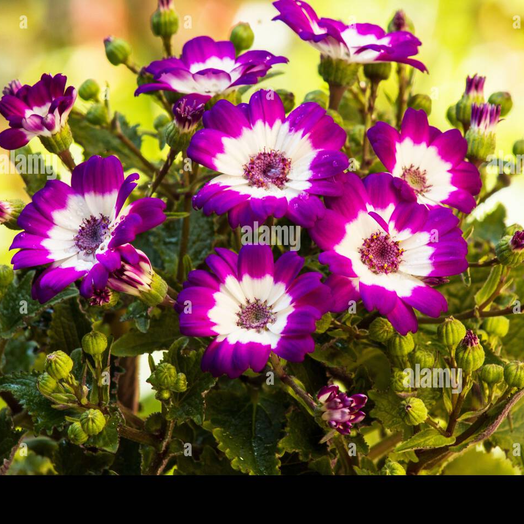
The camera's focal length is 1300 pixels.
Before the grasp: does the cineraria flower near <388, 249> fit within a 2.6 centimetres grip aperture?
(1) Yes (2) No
2
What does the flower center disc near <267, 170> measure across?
1.4 centimetres
